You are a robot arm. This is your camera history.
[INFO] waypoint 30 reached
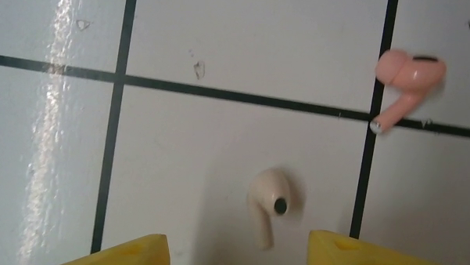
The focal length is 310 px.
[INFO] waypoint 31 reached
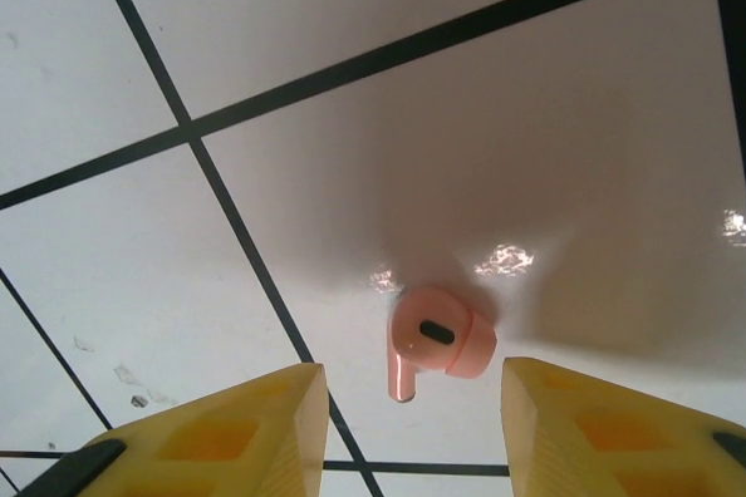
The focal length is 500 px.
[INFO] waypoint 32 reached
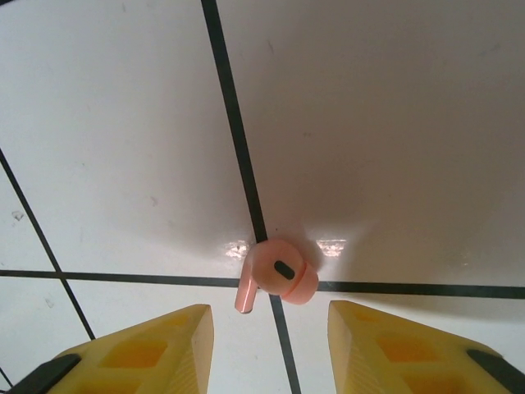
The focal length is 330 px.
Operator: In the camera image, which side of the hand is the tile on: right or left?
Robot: Left
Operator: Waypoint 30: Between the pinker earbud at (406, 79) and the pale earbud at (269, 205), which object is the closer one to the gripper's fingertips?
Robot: The pale earbud
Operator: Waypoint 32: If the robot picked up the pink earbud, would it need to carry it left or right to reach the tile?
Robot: Left
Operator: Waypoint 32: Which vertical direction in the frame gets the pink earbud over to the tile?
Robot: Up
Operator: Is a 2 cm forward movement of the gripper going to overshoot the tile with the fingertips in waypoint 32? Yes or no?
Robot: No
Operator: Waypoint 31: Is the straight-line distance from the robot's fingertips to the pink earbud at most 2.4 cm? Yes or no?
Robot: Yes
